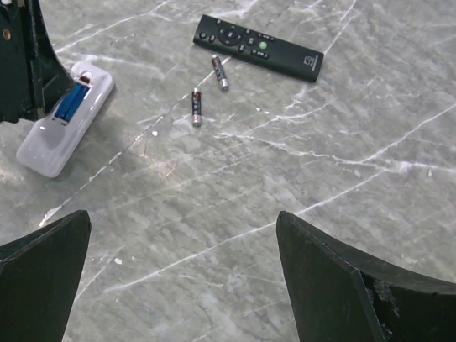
If a vertical crop line were drawn between the white rectangular remote near (51, 141) and the long black remote near (259, 49), which side, right or left, should you keep to retain the white rectangular remote near (51, 141)? left
Would you need to add to the white rectangular remote near (51, 141)'s x-coordinate to reach the centre's x? yes
